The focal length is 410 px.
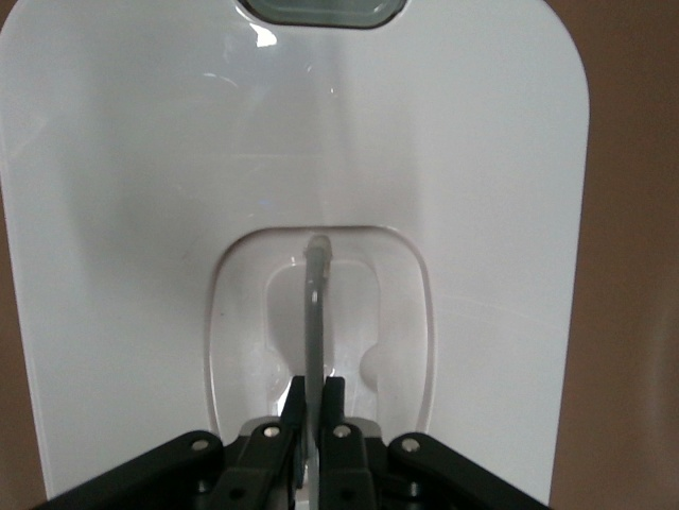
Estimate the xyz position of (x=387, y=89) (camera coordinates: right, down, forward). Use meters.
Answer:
(0.017, -0.063, 0.153)

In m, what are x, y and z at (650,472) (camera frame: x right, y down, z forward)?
(0.362, 0.250, 0.480)

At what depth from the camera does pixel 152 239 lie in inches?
6.20

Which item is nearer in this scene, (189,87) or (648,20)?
(189,87)

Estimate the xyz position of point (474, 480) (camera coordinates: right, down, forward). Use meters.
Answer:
(0.031, 0.052, 0.096)

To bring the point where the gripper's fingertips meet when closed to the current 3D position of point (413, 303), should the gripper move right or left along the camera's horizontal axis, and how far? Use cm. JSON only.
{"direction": "right", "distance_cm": 4.0}

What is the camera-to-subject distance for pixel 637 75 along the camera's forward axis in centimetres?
38.4

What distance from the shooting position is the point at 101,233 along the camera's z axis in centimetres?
15.3

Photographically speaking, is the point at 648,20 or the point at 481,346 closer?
the point at 481,346

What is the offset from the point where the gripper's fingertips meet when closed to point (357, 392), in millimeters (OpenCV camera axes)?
(16, -6, 11)

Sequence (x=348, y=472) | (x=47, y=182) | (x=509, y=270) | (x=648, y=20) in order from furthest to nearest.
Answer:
(x=648, y=20), (x=509, y=270), (x=47, y=182), (x=348, y=472)

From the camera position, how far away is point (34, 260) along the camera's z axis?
0.15 meters

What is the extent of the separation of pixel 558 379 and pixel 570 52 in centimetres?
13.7

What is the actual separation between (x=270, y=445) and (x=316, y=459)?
0.04 metres

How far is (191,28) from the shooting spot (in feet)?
0.46

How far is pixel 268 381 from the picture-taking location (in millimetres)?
170

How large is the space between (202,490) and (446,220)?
12.6 centimetres

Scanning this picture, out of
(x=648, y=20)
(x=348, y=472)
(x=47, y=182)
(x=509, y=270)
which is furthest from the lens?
(x=648, y=20)

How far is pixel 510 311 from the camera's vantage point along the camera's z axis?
0.18 metres

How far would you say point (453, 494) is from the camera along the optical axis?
3.65 inches

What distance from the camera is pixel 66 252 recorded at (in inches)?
5.94

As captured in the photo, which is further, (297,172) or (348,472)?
(297,172)

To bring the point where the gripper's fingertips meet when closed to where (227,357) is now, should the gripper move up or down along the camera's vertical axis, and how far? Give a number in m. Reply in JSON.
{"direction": "up", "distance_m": 0.022}

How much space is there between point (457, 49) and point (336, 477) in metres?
0.15

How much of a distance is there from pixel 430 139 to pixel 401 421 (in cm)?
12.0

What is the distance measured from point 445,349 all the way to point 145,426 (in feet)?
0.43

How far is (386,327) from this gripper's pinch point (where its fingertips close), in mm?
45
